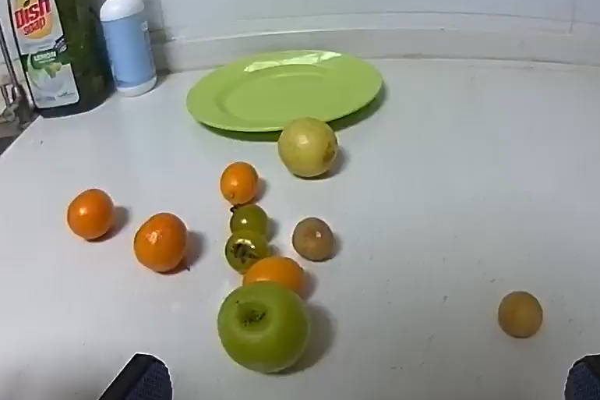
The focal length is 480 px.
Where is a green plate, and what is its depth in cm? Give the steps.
Position in the image: (259, 91)
Edges: (187, 107), (379, 72)
Apparent size = sqrt((379 - 187)**2 + (107 - 72)**2) = 195 px
Actual size ~ 22.1 cm
Depth = focal length * actual size / apparent size = 480 * 22.1 / 195 = 54.4 cm
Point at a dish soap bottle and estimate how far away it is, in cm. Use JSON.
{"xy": [51, 3], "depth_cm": 44.6}
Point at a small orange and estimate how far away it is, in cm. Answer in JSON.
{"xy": [160, 242], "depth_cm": 29.9}
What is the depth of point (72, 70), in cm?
50.5
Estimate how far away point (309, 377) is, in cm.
25.4
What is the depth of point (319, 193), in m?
0.391
